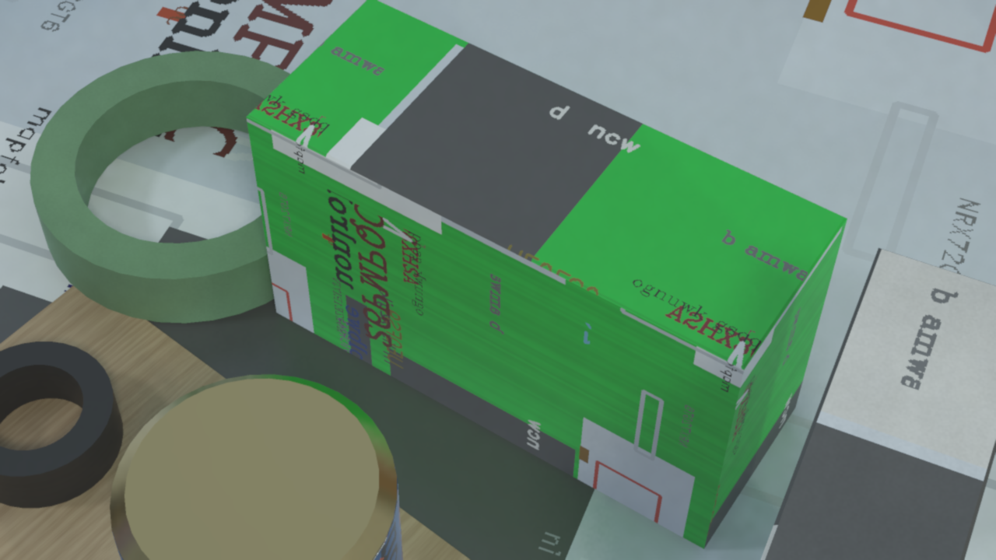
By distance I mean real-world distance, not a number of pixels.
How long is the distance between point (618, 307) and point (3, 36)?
0.318 meters

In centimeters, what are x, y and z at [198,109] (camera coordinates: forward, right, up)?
(60.8, -11.0, 6.3)

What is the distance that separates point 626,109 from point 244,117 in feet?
0.468

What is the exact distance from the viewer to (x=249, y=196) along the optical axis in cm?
59.6

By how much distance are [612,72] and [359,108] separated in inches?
6.81

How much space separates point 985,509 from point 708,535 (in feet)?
0.296

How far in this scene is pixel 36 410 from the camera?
0.536 m

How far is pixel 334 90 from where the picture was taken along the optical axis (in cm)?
49.3

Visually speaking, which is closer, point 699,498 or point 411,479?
point 699,498

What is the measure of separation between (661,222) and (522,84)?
0.066 m

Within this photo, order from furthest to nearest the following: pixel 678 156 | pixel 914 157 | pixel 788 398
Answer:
pixel 914 157, pixel 788 398, pixel 678 156

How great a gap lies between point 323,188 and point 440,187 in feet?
0.134

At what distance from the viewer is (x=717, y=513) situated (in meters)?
0.499

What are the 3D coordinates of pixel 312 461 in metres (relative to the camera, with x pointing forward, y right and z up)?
(0.383, -0.043, -0.042)

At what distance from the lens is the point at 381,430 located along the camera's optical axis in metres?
0.535

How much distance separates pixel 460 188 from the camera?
47.0 centimetres

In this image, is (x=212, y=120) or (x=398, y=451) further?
(x=212, y=120)

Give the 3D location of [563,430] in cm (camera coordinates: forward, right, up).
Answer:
(50.7, 2.0, -4.6)

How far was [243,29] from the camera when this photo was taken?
0.649 m

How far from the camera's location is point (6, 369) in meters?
0.523

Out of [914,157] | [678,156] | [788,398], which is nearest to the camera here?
[678,156]

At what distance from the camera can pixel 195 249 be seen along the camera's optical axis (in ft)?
1.796
